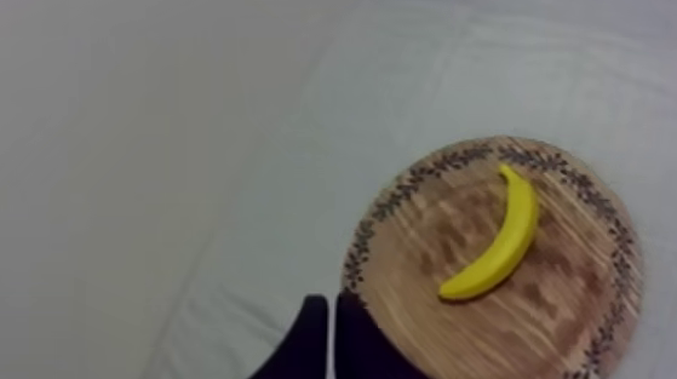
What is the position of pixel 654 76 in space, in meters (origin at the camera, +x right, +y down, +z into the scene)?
(0.384, -0.136, 0.461)

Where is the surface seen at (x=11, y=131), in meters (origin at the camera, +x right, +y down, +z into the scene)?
(-0.354, -0.064, 0.416)

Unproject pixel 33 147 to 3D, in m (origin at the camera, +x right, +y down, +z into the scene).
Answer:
(-0.338, -0.048, 0.439)

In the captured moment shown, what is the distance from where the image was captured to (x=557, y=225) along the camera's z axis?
0.457 meters

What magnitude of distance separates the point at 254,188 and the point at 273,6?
27.4 centimetres

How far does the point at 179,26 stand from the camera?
1.813 feet

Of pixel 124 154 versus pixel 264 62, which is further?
pixel 264 62

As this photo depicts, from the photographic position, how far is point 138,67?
0.524 metres

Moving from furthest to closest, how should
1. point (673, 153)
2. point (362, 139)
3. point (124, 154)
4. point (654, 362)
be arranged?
point (362, 139), point (124, 154), point (673, 153), point (654, 362)

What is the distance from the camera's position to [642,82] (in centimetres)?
46.6

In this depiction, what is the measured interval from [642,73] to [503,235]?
0.275 metres

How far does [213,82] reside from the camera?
24.13 inches

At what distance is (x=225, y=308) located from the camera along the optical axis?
0.619m

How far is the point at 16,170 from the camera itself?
0.427m

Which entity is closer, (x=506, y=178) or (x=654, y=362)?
(x=654, y=362)

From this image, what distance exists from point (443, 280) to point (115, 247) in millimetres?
400

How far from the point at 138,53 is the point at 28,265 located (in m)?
0.290

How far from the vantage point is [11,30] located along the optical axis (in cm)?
39.2

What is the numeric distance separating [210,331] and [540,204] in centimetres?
45.9

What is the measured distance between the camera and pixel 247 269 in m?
0.629

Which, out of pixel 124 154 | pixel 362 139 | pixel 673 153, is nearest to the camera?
pixel 673 153

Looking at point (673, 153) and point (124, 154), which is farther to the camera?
point (124, 154)

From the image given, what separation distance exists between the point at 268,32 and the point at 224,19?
80mm
